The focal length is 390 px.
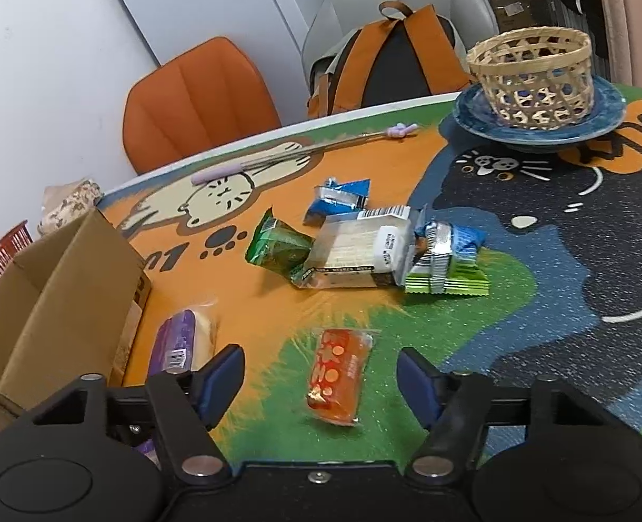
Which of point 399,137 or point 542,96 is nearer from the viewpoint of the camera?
point 542,96

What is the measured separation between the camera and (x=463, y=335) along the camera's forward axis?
20.2cm

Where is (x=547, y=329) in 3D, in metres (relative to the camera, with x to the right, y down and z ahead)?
(0.120, 0.036, 0.182)

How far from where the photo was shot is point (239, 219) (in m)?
0.397

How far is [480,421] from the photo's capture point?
2.77 inches

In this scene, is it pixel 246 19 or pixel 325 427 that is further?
pixel 246 19

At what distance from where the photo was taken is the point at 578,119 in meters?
0.256

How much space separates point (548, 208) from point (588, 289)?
0.077m

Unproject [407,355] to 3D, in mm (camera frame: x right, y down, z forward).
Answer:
(26, 29, 116)

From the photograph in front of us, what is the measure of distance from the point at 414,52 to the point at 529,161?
0.462 metres

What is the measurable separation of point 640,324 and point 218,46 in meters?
1.168

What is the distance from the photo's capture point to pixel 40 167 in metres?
0.823

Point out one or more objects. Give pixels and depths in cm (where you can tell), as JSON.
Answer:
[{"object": "wicker basket", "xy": [532, 74], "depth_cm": 23.6}, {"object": "blue plate", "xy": [471, 114], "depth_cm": 31.0}, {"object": "small orange snack pack", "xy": [337, 377], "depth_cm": 18.9}, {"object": "clear cracker pack", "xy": [358, 253]}, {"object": "green pack", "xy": [279, 251], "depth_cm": 27.2}]

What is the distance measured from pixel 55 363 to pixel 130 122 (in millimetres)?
1058

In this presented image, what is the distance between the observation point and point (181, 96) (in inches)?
42.12

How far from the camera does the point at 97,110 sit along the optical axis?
0.974 m

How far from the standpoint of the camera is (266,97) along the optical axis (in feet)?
3.316
